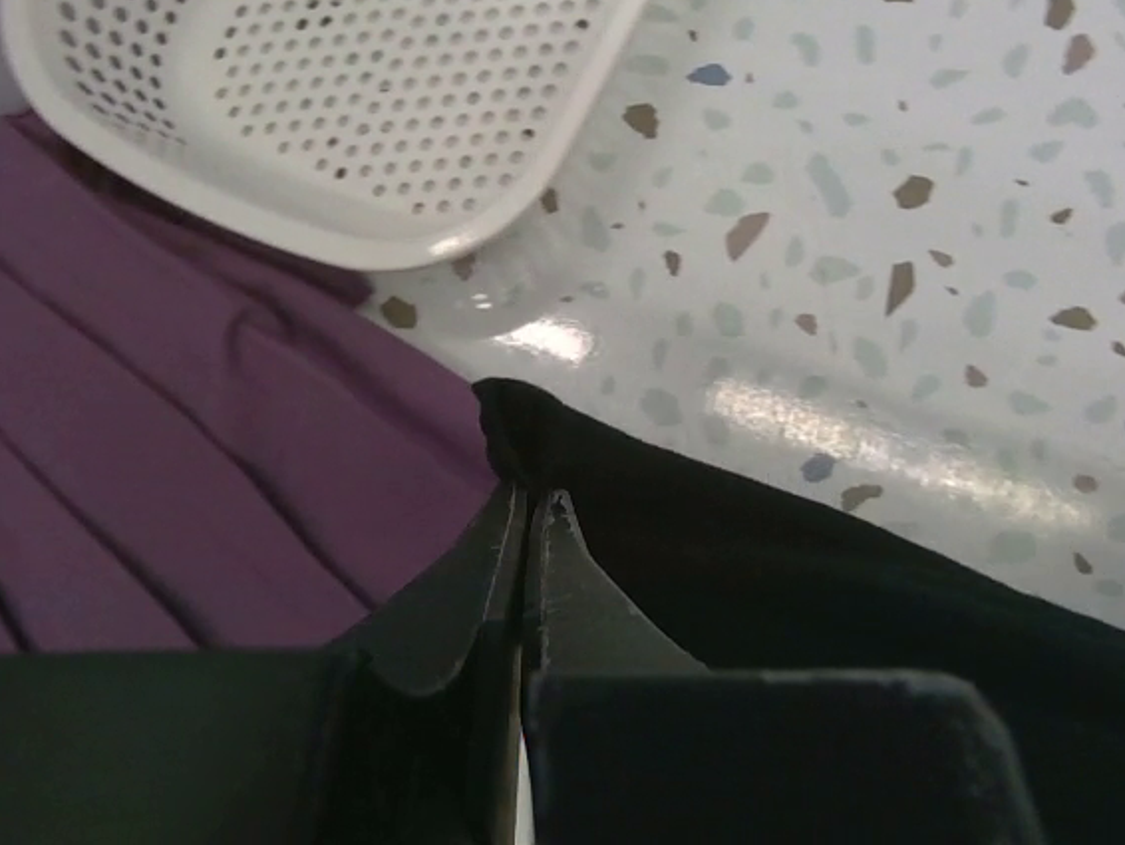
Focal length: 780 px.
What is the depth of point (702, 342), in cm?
35.7
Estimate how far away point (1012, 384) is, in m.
0.345
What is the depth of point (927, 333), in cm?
35.0
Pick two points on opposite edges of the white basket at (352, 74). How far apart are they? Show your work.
True size ≈ 22.8 cm
Edges: (18, 80), (605, 80)
Apparent size = 605 − 18 = 587 px
